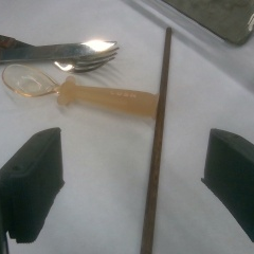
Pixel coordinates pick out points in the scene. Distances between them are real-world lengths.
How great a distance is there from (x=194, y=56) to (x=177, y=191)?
11.5 centimetres

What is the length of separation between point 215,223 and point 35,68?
189 mm

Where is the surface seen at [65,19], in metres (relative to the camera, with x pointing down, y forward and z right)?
(-0.107, 0.226, -0.062)

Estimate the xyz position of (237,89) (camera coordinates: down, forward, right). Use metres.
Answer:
(-0.030, 0.187, 0.087)

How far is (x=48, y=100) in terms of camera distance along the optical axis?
19.0 centimetres

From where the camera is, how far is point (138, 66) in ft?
0.655

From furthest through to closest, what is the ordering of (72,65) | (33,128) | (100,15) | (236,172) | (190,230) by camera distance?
(100,15), (72,65), (33,128), (190,230), (236,172)

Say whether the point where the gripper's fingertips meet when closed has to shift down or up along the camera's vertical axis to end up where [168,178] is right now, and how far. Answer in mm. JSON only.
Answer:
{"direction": "down", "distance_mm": 29}

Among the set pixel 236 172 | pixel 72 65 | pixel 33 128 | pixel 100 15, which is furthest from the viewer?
pixel 100 15

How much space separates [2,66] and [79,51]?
0.075 metres

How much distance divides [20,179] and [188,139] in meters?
0.133

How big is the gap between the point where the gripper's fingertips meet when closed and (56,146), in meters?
0.037

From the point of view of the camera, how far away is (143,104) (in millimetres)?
168

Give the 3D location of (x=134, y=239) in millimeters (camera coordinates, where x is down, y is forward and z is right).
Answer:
(73, 148, 4)

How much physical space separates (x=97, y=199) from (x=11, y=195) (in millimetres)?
99

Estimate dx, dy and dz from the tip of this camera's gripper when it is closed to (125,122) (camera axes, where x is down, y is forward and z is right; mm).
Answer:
(-10, 67, -3)

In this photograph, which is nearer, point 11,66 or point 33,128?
point 33,128

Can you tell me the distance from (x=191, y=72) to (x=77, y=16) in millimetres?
125

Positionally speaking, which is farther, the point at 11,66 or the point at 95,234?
the point at 11,66

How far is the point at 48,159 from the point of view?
81 mm

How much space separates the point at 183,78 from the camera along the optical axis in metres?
0.193

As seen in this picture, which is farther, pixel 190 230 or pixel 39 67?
pixel 39 67

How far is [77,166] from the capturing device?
0.168m

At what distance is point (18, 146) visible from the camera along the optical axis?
6.90 inches

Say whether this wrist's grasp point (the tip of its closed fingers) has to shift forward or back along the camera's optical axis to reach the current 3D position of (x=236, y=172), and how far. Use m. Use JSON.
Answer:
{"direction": "back", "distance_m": 0.031}

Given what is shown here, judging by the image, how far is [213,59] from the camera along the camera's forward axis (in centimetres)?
19.9

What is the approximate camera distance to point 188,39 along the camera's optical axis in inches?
8.20
